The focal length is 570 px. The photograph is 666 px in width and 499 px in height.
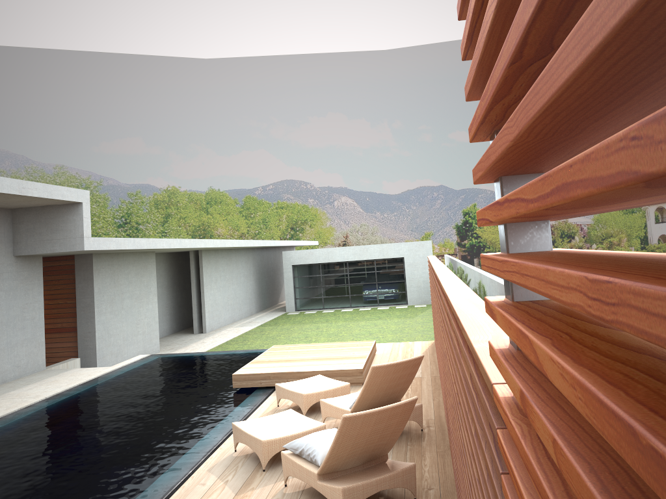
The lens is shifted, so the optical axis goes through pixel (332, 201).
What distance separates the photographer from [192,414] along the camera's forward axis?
7.59m

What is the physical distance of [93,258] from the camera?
13866mm

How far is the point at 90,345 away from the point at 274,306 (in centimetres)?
1624

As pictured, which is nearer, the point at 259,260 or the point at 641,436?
the point at 641,436

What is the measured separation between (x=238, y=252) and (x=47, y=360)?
37.1 feet

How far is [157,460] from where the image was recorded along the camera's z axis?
19.4 ft

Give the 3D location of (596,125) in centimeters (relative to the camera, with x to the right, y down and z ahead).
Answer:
(28, -8, 60)

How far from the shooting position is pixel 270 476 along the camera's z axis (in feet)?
17.2

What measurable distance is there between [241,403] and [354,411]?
2.41m

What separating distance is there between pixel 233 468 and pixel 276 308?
23.1 m

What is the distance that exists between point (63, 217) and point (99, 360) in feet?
14.5

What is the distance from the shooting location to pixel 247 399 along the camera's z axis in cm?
816

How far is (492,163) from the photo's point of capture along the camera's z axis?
86 centimetres

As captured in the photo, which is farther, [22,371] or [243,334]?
[243,334]

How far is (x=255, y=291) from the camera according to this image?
2688 cm

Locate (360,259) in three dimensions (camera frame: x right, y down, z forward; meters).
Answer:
(1.24, 2.62, 25.87)

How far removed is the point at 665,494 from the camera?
303mm

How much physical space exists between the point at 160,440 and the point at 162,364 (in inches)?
202

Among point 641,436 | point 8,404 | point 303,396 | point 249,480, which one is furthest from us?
point 8,404

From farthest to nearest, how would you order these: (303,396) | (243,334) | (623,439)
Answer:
(243,334)
(303,396)
(623,439)

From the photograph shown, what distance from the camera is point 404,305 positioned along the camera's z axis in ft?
83.8

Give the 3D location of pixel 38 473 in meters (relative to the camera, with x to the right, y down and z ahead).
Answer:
(-2.97, 2.75, 5.81)

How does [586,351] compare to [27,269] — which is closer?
[586,351]
